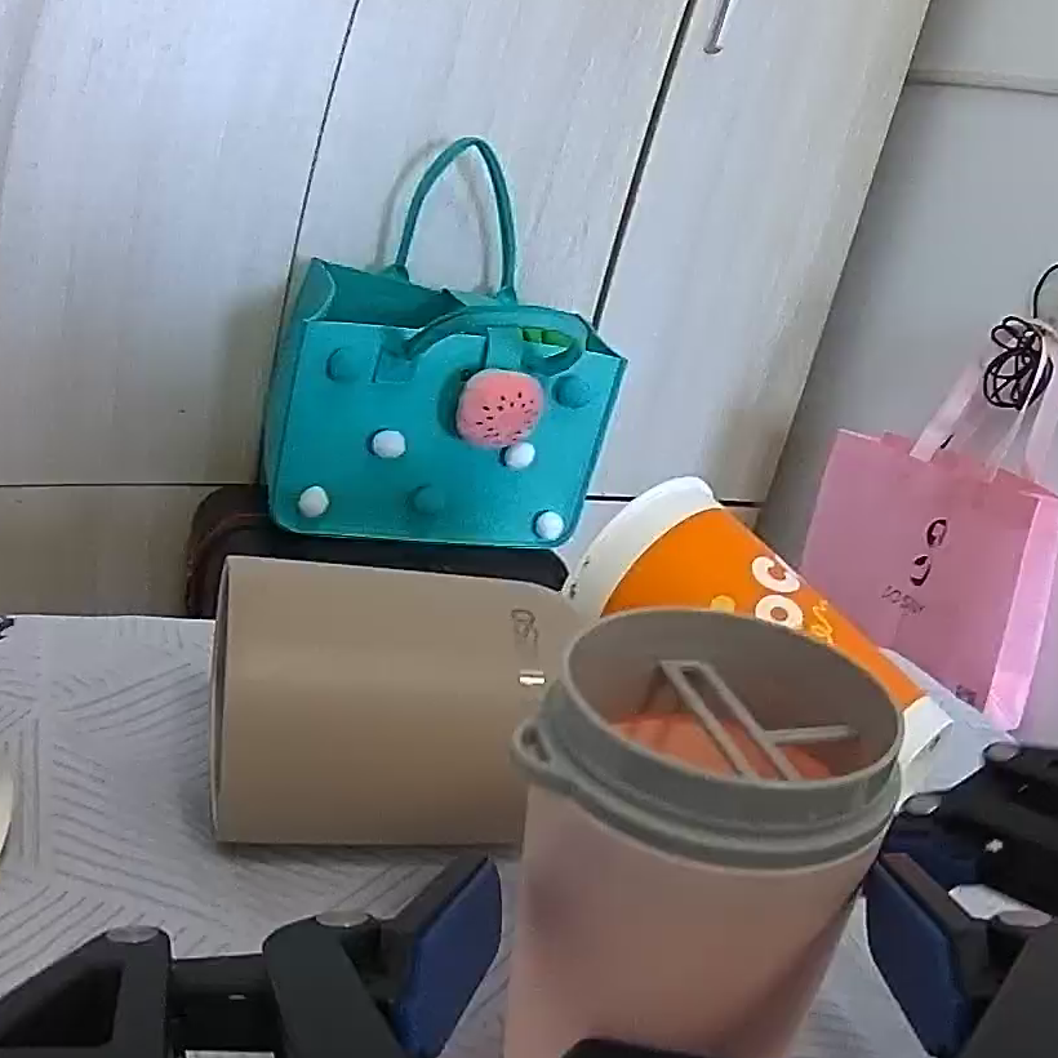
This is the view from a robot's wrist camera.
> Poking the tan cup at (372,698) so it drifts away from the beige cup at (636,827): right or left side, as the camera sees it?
right
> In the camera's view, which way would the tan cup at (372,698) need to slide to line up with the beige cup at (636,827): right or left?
right
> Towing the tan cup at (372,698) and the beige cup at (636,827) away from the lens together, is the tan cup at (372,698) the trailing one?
no
